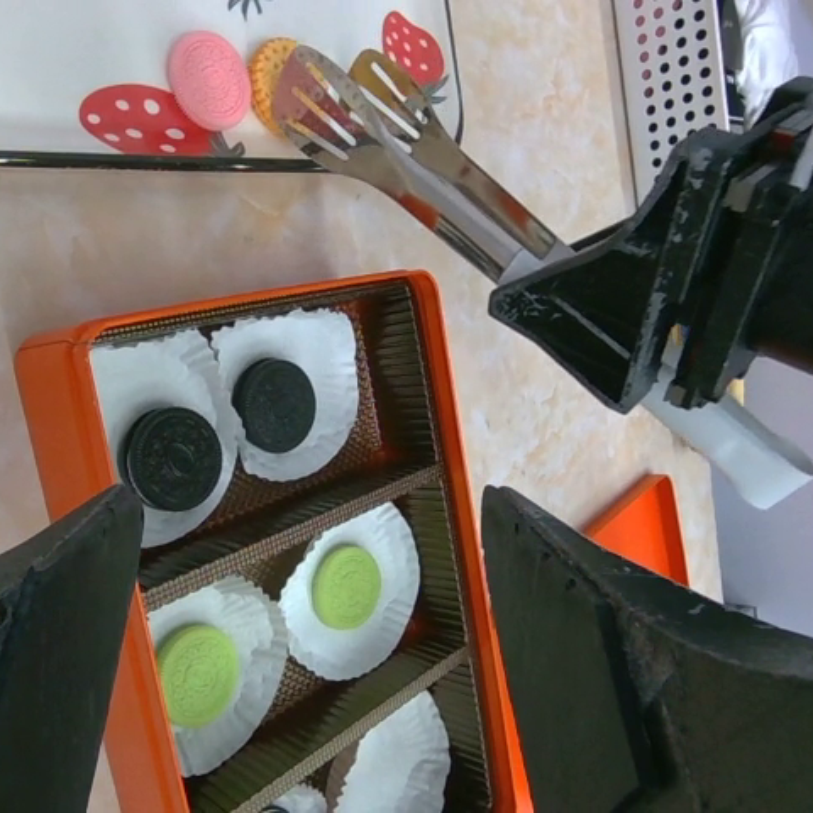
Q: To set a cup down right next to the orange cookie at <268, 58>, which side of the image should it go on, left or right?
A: left
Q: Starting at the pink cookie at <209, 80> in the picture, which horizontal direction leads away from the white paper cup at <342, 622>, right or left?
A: left
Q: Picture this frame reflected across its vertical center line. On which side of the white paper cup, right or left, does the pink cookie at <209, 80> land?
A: right
